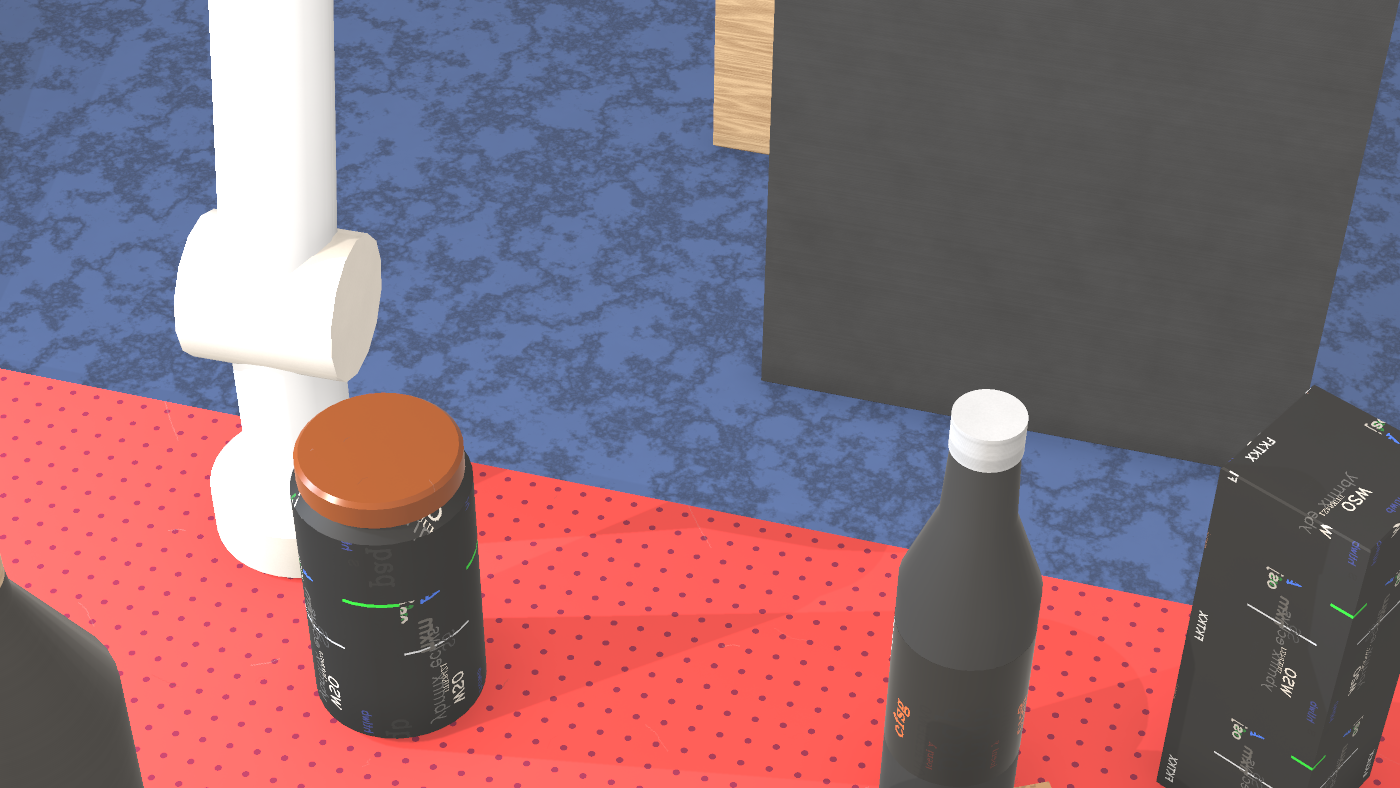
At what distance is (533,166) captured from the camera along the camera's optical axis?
293.2cm

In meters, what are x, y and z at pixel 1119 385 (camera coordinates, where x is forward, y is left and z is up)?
(2.530, -0.419, 0.008)

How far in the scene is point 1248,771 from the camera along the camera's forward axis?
1099 millimetres

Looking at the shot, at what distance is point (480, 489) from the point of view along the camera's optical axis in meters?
1.28

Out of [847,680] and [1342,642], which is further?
[847,680]

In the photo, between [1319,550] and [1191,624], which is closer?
[1319,550]

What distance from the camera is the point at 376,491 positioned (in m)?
1.07

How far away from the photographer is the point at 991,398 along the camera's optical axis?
3.268ft

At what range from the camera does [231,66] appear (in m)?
1.09

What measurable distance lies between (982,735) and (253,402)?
1.231ft

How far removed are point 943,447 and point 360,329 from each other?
147.1cm

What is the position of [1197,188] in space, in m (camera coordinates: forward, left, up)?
(2.350, -0.462, 0.191)

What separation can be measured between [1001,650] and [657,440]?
5.122 ft

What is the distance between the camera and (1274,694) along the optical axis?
41.82 inches

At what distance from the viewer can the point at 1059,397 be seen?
2561mm

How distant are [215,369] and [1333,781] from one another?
175.6 centimetres
